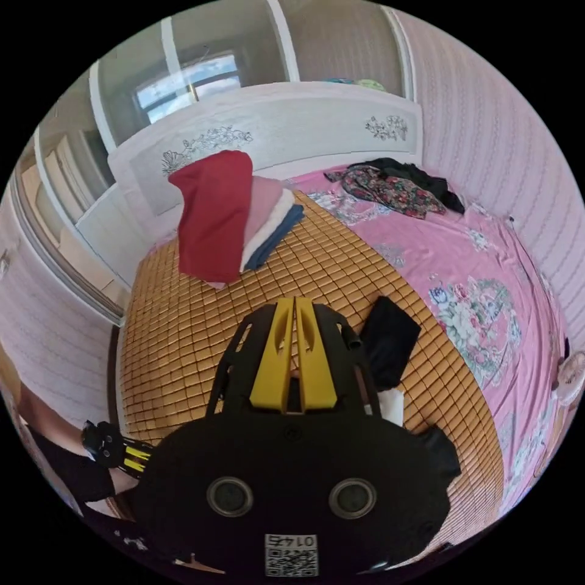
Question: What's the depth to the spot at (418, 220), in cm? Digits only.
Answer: 56.5

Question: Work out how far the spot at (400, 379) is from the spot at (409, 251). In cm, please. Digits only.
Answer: 40.7

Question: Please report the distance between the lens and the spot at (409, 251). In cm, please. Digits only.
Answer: 48.0

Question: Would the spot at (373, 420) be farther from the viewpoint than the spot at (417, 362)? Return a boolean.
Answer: False

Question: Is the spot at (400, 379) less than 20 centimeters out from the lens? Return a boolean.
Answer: False

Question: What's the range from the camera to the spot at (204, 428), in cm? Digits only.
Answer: 4.3

